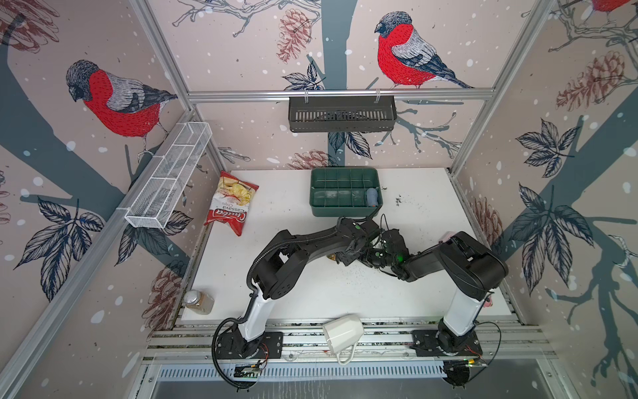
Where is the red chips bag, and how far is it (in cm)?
(233, 195), 105.2 cm
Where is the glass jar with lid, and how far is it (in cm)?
(201, 303), 76.2 cm
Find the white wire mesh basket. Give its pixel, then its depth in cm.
(151, 206), 70.6 cm
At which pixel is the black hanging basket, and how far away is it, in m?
(306, 115), 0.947 m
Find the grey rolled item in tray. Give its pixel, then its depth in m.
(372, 195), 1.040 m
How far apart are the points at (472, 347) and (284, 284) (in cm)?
64.2
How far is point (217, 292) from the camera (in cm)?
86.3
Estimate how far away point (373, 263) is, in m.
0.842
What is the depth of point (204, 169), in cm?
111.6
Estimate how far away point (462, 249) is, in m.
0.573
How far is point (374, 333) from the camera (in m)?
0.773
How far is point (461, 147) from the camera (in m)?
1.164
